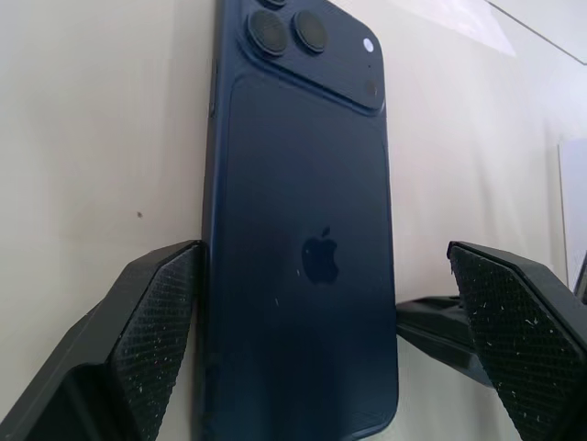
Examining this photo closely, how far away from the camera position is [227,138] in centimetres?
10.0

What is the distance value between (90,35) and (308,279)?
0.094m

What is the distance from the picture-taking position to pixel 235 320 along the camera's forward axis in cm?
9.3

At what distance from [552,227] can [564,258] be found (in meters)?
0.025

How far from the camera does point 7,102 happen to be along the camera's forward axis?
8.8 cm

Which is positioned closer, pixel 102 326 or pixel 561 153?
pixel 102 326

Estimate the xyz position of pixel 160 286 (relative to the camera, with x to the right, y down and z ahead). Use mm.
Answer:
(-27, 13, 72)

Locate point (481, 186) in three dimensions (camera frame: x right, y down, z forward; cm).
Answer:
(11.4, -2.2, 21.8)

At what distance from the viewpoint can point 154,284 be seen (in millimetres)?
70

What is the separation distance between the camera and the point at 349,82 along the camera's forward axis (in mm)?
133

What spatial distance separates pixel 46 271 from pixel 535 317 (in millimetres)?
107

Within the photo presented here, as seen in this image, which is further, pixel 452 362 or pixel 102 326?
pixel 452 362

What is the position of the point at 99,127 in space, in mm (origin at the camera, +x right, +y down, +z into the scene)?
(-53, -26, 98)

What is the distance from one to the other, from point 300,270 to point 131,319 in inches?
2.17

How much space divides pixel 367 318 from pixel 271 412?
0.047 m

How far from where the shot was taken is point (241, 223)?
99 millimetres

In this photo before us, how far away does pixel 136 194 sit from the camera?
0.100 meters

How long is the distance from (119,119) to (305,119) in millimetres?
56

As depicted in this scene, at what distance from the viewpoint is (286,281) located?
0.341ft

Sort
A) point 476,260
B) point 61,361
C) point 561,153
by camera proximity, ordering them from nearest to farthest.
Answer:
point 61,361 < point 476,260 < point 561,153

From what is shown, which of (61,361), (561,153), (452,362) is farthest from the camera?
(561,153)

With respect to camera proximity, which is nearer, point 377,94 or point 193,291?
point 193,291

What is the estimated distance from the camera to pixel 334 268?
117 mm
